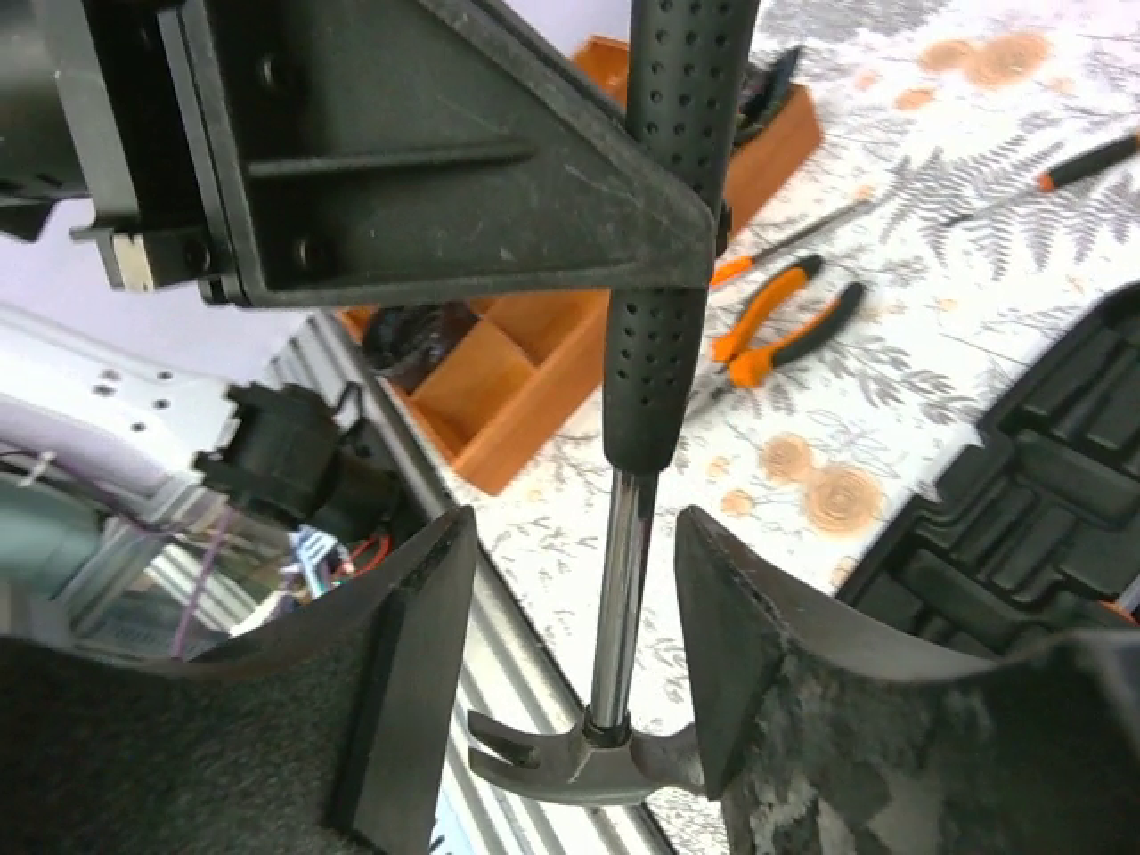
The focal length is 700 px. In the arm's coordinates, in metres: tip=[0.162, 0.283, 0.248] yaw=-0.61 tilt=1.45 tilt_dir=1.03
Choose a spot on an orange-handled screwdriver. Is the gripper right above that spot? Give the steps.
Orange-handled screwdriver: pixel (1101, 155)
Spot straight below the gripper: (597, 539)
Offset right in the picture ≈ 0.190 m
Offset up in the picture ≈ 0.260 m
Picture right, in the arm's axes = (cos(yaw), sin(yaw)) = (cos(-0.61), sin(-0.61)) = (0.820, -0.573)
Picture up, in the arm's axes = (-sin(yaw), cos(yaw)) = (0.573, 0.820)
Move = offset right × picture right + offset up × picture up = 0.190 × (0.820, -0.573) + 0.260 × (0.573, 0.820) = (0.305, 0.104) m
Target = tip + move = (0.162, 0.283) + (0.305, 0.104) = (0.467, 0.387) m
Length of the move = √(0.305² + 0.104²) = 0.322 m
Lined up (within 0.02 m)? 0.322 ≥ 0.02, so no
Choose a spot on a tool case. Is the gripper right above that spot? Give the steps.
Tool case: pixel (1023, 551)
Spot straight below the gripper: (597, 539)
Offset right in the picture ≈ 0.091 m
Offset up in the picture ≈ 0.050 m
Picture right, in the arm's axes = (cos(yaw), sin(yaw)) = (cos(-0.61), sin(-0.61)) = (0.820, -0.573)
Picture up, in the arm's axes = (-sin(yaw), cos(yaw)) = (0.573, 0.820)
Move = offset right × picture right + offset up × picture up = 0.091 × (0.820, -0.573) + 0.050 × (0.573, 0.820) = (0.103, -0.011) m
Target = tip + move = (0.162, 0.283) + (0.103, -0.011) = (0.265, 0.272) m
Length of the move = √(0.103² + (-0.011)²) = 0.104 m
Lined up (within 0.02 m)? 0.104 ≥ 0.02, so no
